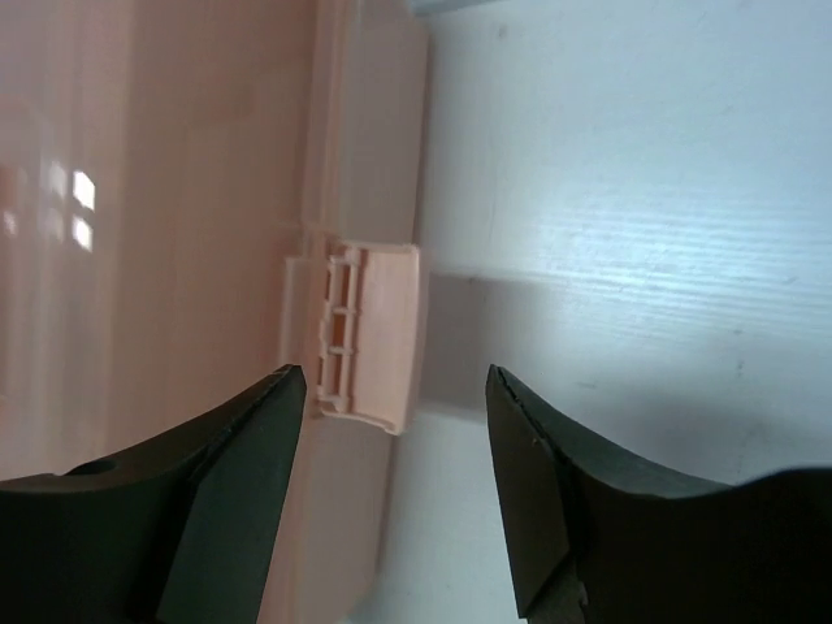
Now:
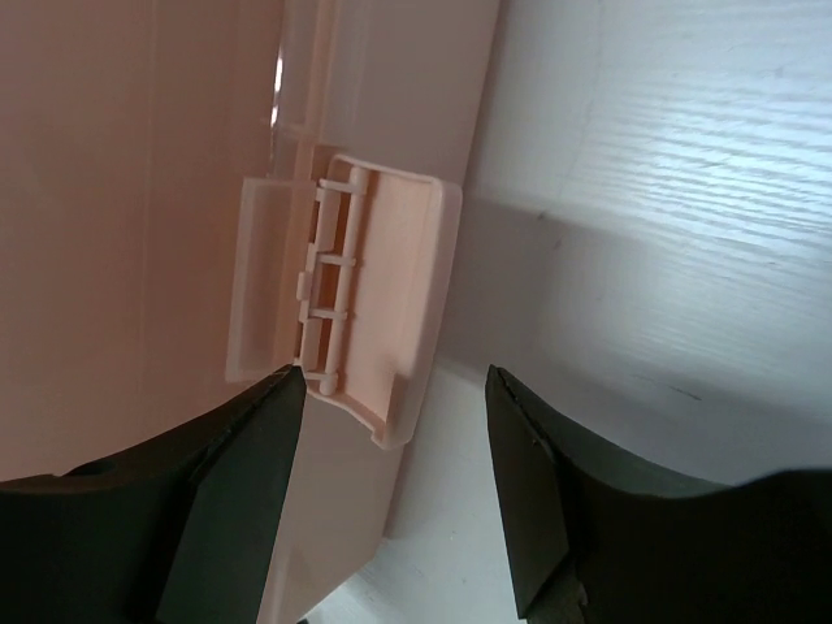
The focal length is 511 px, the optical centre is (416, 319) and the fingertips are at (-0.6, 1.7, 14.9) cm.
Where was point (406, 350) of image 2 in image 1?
[402, 369]
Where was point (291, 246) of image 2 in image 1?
[313, 304]
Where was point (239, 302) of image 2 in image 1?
[287, 347]
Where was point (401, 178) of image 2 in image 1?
[384, 252]
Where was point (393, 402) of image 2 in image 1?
[396, 406]
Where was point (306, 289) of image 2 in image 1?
[325, 332]
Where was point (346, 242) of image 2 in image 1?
[349, 298]
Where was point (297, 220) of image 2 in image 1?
[315, 286]
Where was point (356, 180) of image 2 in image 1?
[354, 255]
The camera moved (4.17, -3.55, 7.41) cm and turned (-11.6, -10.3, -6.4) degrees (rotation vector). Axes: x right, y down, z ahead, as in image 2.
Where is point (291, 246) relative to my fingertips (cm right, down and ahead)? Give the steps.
In image 1: (313, 304)
Lens distortion: small
With the camera's turn undone = (313, 304) rotated by (11.6, 10.3, 6.4) degrees = (413, 193)
Parallax in x = 413 - 291 = 122 px
Pixels from centre = 413 - 416 = -3 px
Depth = (focal length · move right - pixels from centre · move ahead) / parallax = (511 · 4.17 - (-3) · 7.41) / 122 = (2130.87 - (-22.23)) / 122 = 2153.1 / 122 = 17.6 cm
Right of the camera = (x - centre x) · depth / focal length = (291 - 416) · 17.6 / 511 = -4.3 cm
Down from the camera = (y - centre y) · depth / focal length = (246 - 319) · 17.6 / 511 = -2.5 cm
Offset = (right, down, depth) - fingertips = (-4.3, -2.5, 17.6) - (-0.6, 1.7, 14.9) = (-3.7, -4.2, 2.7) cm
Between the fingers? no
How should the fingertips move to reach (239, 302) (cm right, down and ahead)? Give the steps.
In image 1: (287, 347)
Lens distortion: small
With the camera's turn undone = (287, 347) rotated by (11.6, 10.3, 6.4) degrees = (384, 234)
Parallax in x = 384 - 239 = 145 px
Pixels from centre = 384 - 416 = -32 px
Depth = (focal length · move right - pixels from centre · move ahead) / parallax = (511 · 4.17 - (-32) · 7.41) / 145 = (2130.87 - (-237.12)) / 145 = 2367.99 / 145 = 16.3 cm
Right of the camera = (x - centre x) · depth / focal length = (239 - 416) · 16.3 / 511 = -5.6 cm
Down from the camera = (y - centre y) · depth / focal length = (302 - 319) · 16.3 / 511 = -0.5 cm
Offset = (right, down, depth) - fingertips = (-5.6, -0.5, 16.3) - (-0.6, 1.7, 14.9) = (-5.0, -2.2, 1.4) cm
Between the fingers? no
